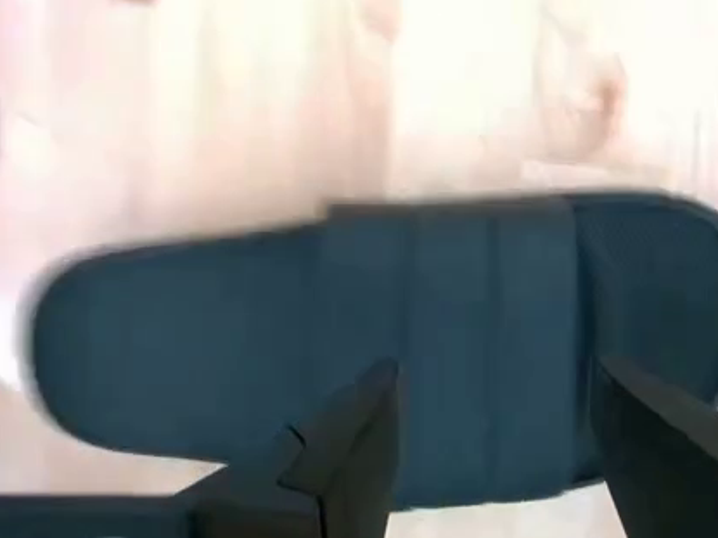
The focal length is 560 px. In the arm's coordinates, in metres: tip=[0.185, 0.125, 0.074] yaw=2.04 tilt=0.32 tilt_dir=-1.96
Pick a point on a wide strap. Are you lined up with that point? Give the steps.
Wide strap: at (481, 298)
Going straight down, the gripper lands at: (513, 335)
Offset right in the picture: about -0.008 m
Offset up in the picture: about 0.010 m
Picture right, in the arm's axes = (cos(yaw), sin(yaw)) = (cos(2.04), sin(2.04)) = (-0.452, 0.892)
Picture up, in the arm's axes = (-sin(yaw), cos(yaw)) = (-0.892, -0.452)
Move = offset right * picture right + offset up * picture up = -0.008 * (-0.452, 0.892) + 0.010 * (-0.892, -0.452) = (-0.005, -0.012) m
New position = tip + move = (0.185, 0.125) + (-0.005, -0.012) = (0.180, 0.113) m
Distance to move = sqrt((-0.005)^2 + (-0.012)^2) = 0.013 m
Lined up (within 0.02 m)? 0.013 < 0.02, so yes
